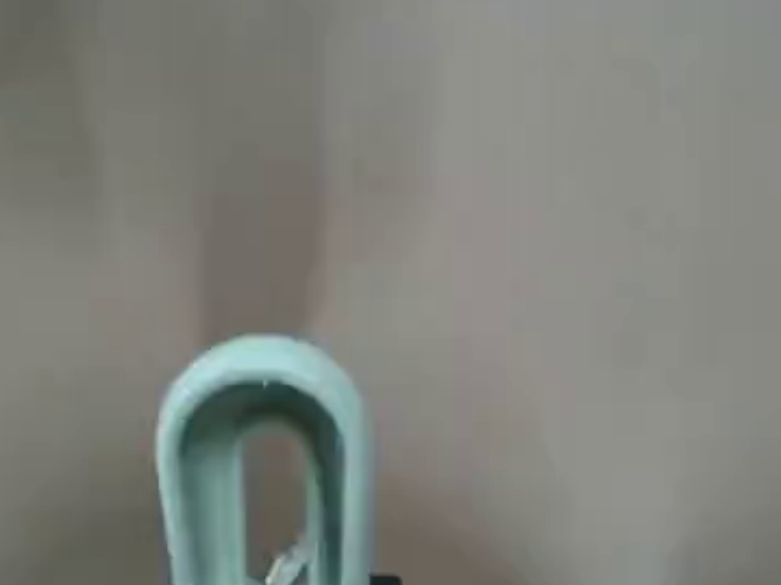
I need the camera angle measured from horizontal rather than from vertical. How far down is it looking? roughly 84°
